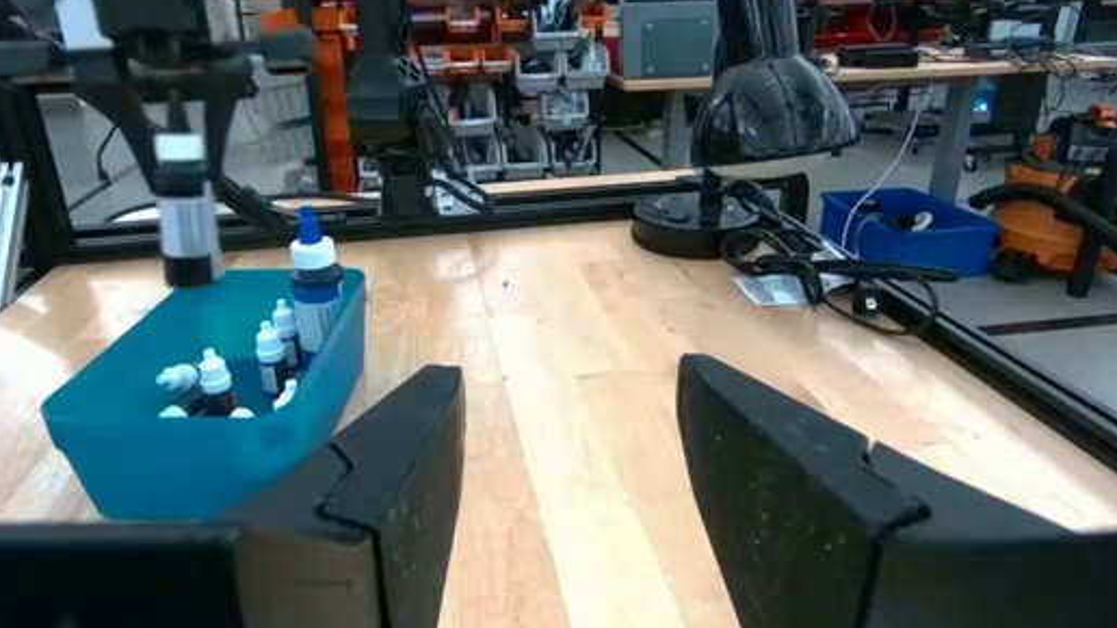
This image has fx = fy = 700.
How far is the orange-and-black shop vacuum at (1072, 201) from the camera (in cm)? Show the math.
Actual size ≈ 55.7 cm
Endpoints: (1058, 118), (1088, 286)
Size in pixels = √((1088 - 1058)² + (286 - 118)²) = 171 px
Depth = focal length · actual size / size in pixels = 700 · 55.7 / 171 = 228.0 cm
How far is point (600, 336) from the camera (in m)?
0.533
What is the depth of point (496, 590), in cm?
31.3
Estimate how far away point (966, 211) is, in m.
2.317
